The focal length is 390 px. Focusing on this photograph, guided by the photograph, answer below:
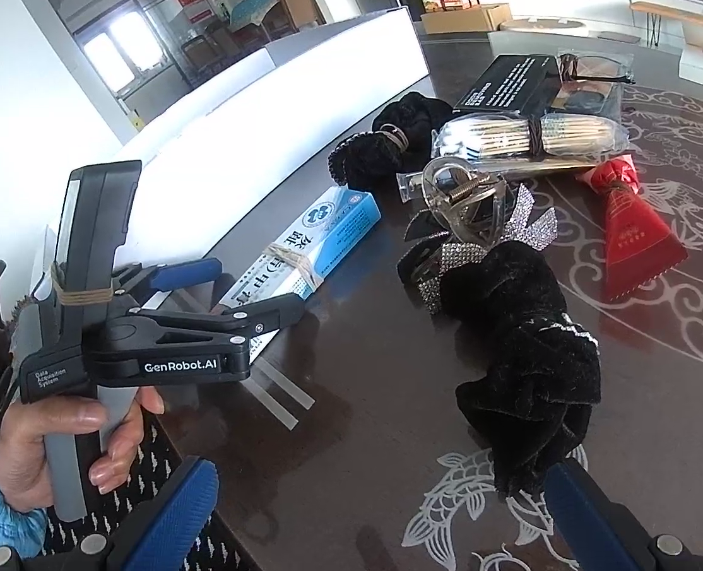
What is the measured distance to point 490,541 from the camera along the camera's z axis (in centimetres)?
11.2

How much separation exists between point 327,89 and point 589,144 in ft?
0.898

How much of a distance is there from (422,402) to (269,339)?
0.338ft

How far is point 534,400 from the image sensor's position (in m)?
0.109

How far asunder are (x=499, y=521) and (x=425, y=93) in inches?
16.57

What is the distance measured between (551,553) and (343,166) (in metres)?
0.267

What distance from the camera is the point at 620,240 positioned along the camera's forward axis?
0.149 m

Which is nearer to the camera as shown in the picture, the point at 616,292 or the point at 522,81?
the point at 616,292

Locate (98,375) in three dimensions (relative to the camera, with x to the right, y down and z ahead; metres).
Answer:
(-0.118, 0.036, 0.149)

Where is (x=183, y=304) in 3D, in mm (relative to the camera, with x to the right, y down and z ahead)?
(-134, 11, 290)

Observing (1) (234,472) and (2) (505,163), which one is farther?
(2) (505,163)

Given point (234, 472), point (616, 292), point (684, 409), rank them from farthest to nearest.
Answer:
point (234, 472)
point (616, 292)
point (684, 409)

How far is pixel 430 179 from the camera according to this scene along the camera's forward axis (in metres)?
0.193

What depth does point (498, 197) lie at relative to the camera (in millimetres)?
175

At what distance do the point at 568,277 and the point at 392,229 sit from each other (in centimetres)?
11.5

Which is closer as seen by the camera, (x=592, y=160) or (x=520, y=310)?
(x=520, y=310)

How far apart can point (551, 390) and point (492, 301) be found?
0.049m

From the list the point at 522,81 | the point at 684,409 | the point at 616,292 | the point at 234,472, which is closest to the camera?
the point at 684,409

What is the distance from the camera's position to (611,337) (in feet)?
0.474

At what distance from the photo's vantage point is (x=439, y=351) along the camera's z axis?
17.7 centimetres

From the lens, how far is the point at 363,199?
0.816ft

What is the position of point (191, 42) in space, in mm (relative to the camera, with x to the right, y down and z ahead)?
(-2076, -3223, 4014)

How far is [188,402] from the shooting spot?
0.219 meters
